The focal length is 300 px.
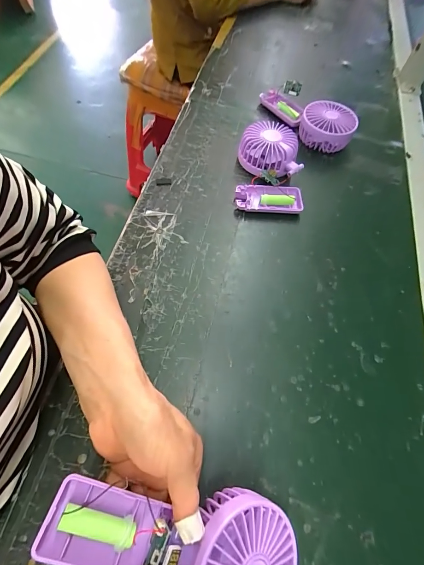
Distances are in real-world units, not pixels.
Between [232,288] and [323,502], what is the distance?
227 mm

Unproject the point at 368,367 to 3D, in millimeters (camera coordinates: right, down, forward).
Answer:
(174, 95, 329)

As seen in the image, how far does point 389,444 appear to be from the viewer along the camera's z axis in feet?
0.97

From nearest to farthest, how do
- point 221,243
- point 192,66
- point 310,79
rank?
point 221,243 → point 310,79 → point 192,66

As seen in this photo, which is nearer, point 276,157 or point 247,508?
point 247,508

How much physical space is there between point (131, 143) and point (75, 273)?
103.2 centimetres

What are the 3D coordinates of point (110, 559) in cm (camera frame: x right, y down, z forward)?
(-6.3, 17.4, 18.5)

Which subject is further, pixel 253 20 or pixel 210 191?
pixel 253 20

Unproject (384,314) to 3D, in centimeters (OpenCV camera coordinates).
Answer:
(21.1, 3.9, 36.1)

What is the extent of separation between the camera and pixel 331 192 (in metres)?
0.45

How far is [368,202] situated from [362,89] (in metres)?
0.35

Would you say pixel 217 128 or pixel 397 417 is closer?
pixel 397 417

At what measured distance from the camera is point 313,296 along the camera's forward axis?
0.37 metres

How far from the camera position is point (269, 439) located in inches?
11.43

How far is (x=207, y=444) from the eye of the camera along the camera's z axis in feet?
0.94

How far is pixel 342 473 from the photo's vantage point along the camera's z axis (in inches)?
11.04

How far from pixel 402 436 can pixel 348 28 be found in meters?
0.88

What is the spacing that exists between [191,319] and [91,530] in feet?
0.66

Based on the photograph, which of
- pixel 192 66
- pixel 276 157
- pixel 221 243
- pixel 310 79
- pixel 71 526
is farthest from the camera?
pixel 192 66

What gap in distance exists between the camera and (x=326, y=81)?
634mm

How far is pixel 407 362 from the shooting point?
33.5 cm

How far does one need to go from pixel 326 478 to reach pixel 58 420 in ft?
0.86

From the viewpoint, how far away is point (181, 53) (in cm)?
82.2
